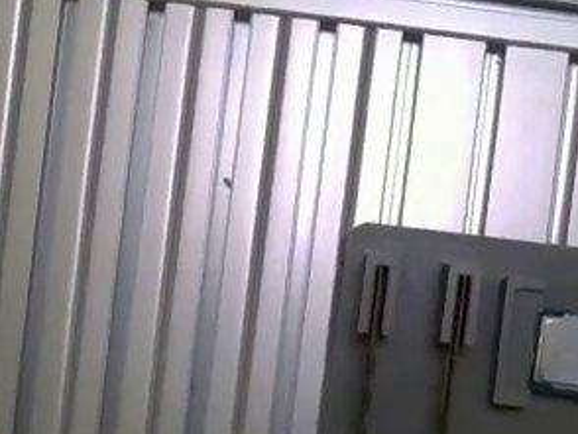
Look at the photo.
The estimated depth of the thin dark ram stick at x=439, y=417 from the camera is 34 cm.
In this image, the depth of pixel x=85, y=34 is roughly 38 cm.
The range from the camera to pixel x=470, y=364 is 34 cm.
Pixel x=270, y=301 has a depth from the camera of 36 cm.
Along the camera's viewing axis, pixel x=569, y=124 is 36 cm out.
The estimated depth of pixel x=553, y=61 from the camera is 36 cm.
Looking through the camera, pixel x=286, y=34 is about 37 cm away.
